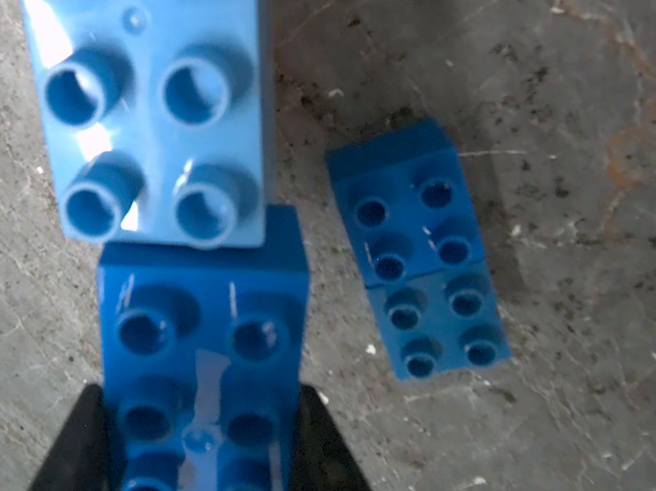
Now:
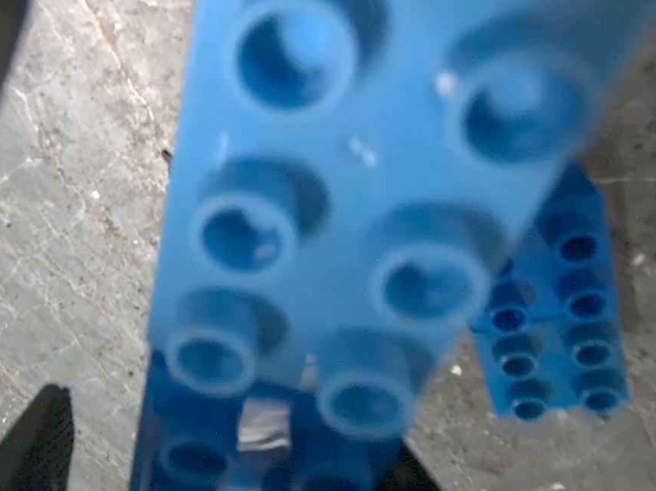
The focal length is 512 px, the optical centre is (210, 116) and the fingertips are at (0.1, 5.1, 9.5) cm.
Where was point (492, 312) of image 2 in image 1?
[374, 260]
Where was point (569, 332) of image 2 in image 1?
[448, 285]
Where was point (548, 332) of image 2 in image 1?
[431, 287]
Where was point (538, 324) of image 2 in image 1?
[421, 278]
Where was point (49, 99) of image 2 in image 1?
[1, 78]
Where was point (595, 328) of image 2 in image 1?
[469, 279]
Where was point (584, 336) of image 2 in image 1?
[459, 287]
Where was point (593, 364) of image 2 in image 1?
[469, 314]
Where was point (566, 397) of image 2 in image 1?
[454, 354]
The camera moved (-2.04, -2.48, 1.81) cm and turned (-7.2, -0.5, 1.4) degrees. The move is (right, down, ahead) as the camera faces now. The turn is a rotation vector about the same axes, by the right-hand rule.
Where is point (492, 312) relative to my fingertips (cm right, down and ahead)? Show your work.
Same point in image 1: (374, 260)
Lens distortion: small
With the camera's turn undone = (374, 260) rotated by (7.2, 0.5, -1.4) degrees = (377, 189)
Parallax in y = 189 - 312 = -123 px
Pixels from centre = 189 - 116 = 73 px
Depth = (focal length * move down - pixels from centre * move ahead) / parallax = (512 * (-2.48) - 73 * 1.81) / (-123) = (-1269.76 - 132.13) / (-123) = -1401.89 / (-123) = 11.4 cm
Right of the camera: about 6.3 cm
Down from the camera: about 4.1 cm
From the fingertips = (right, down, depth) - fingertips = (6.3, 4.1, 11.4) - (0.1, 5.1, 9.5) = (6.2, -1.0, 1.9) cm
Between the fingers? no
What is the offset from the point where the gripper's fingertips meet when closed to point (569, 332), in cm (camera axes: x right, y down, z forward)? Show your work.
Same point in image 1: (448, 285)
Lens distortion: small
With the camera's turn undone = (448, 285) rotated by (7.2, 0.5, -1.4) degrees = (449, 211)
Parallax in y = 211 - 332 = -121 px
Pixels from centre = 211 - 116 = 95 px
Depth = (focal length * move down - pixels from centre * move ahead) / parallax = (512 * (-2.48) - 95 * 1.81) / (-121) = (-1269.76 - 171.95) / (-121) = -1441.71 / (-121) = 11.9 cm
Right of the camera: about 8.4 cm
Down from the camera: about 4.7 cm
From the fingertips = (right, down, depth) - fingertips = (8.4, 4.7, 11.9) - (0.1, 5.1, 9.5) = (8.3, -0.4, 2.4) cm
Between the fingers? no
